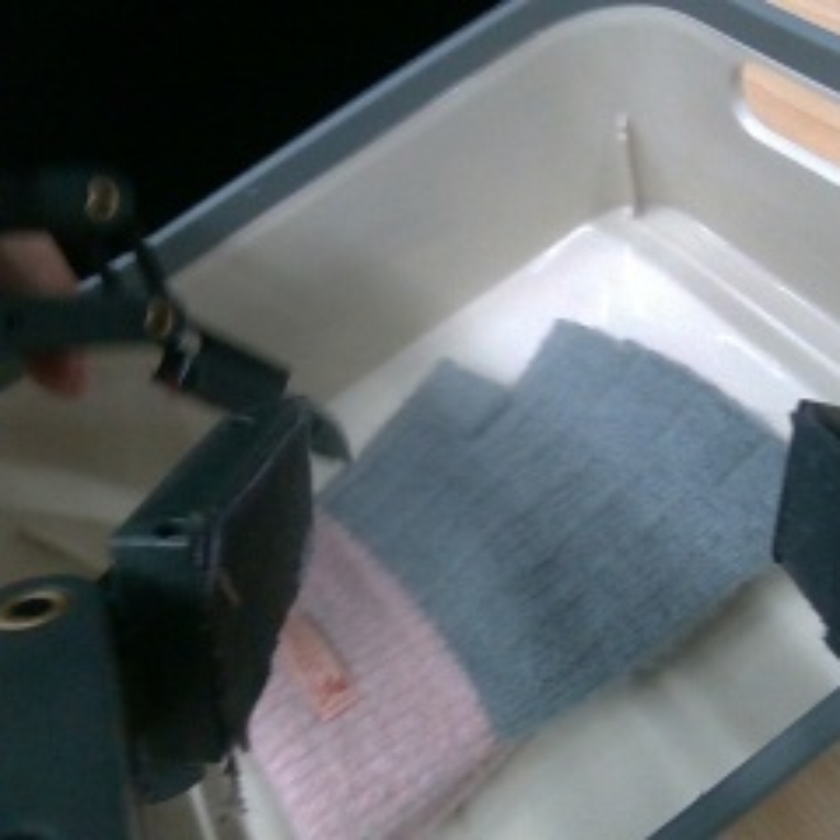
1. Depth to the grey knit, please. [millimeters]
roughly 198 millimetres
2. The grey knit width, in millimeters?
roughly 96 millimetres
